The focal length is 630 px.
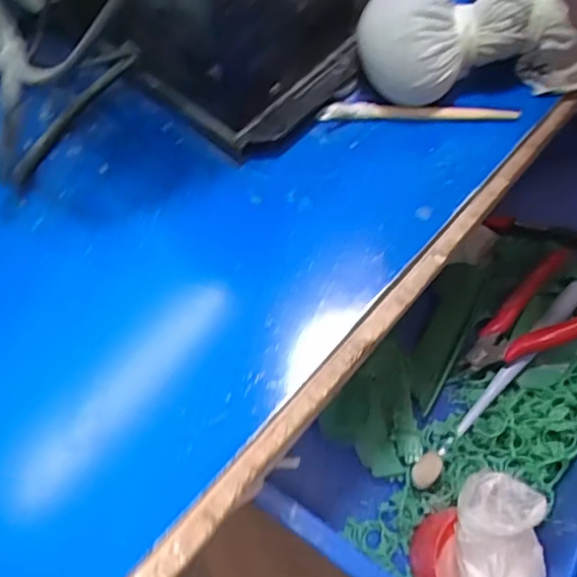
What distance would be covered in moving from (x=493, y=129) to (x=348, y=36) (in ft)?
0.33

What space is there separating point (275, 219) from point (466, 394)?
19.6 centimetres

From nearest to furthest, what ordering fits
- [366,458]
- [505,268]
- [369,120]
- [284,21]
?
[284,21], [369,120], [366,458], [505,268]

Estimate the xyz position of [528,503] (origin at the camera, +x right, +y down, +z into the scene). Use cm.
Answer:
(13.1, 11.8, 34.4)

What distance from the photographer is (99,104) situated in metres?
0.37

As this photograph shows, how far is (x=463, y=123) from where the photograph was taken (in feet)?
1.15

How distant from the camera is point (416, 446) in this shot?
411 millimetres

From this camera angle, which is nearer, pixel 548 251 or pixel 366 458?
pixel 366 458

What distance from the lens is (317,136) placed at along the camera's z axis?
352 millimetres

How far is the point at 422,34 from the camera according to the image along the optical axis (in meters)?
0.32

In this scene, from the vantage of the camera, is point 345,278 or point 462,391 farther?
point 462,391

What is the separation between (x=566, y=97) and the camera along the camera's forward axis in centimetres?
35.6

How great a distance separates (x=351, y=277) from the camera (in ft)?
1.04

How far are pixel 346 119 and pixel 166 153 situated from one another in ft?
0.34

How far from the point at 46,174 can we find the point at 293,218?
14.0 centimetres

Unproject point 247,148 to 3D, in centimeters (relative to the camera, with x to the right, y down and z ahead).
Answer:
(-2.2, -7.6, 34.0)

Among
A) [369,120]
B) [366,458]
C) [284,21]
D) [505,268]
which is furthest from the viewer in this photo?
[505,268]

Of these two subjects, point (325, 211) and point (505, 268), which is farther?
point (505, 268)

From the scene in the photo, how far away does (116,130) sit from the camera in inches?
14.16

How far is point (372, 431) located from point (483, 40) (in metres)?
0.24

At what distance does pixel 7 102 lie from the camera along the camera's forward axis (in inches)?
11.34

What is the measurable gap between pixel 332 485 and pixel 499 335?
0.16 meters

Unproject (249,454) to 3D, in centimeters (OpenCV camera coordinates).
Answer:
(-1.7, 7.3, 27.7)
